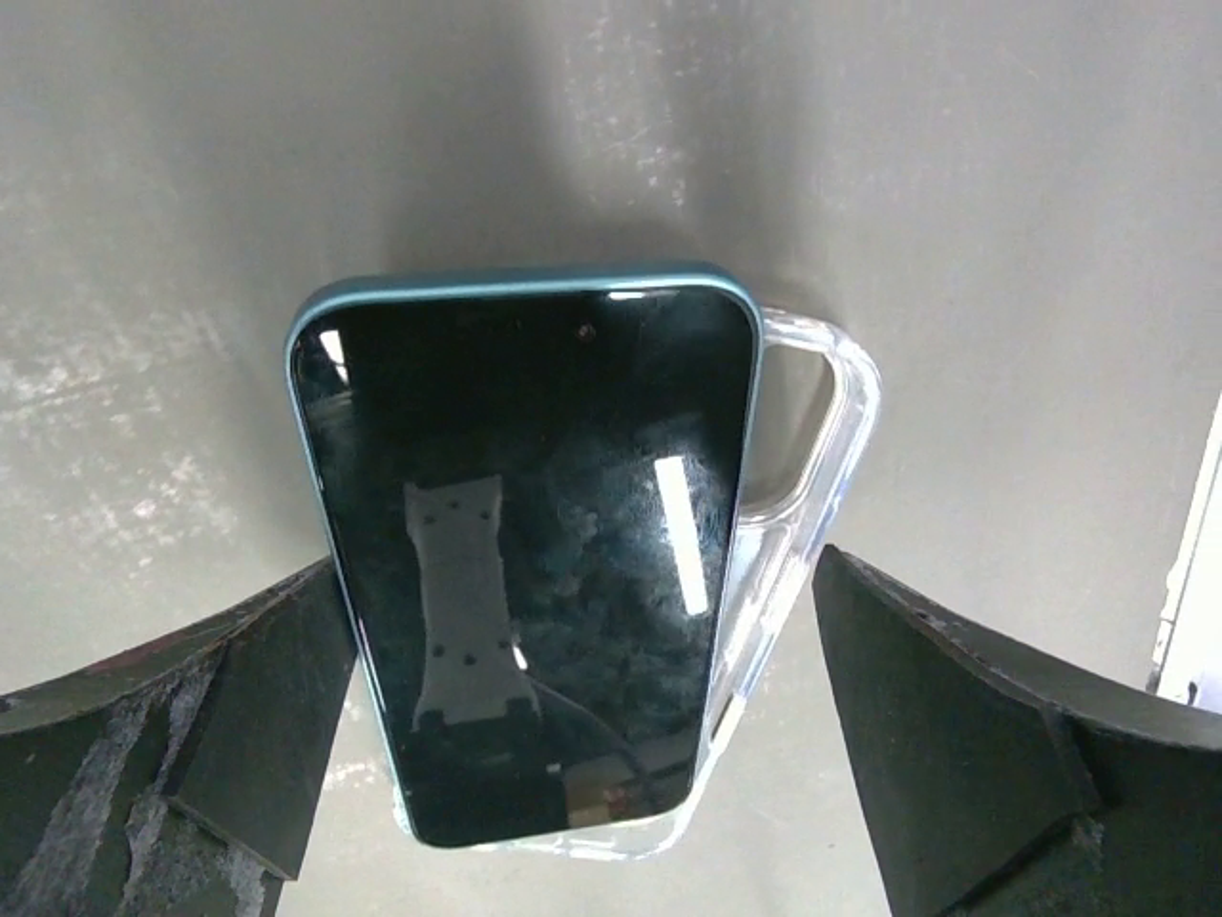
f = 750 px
The phone at (524, 440) is approximately 67 mm in width.
The phone at (524, 440) appears at a camera distance of 116 mm.
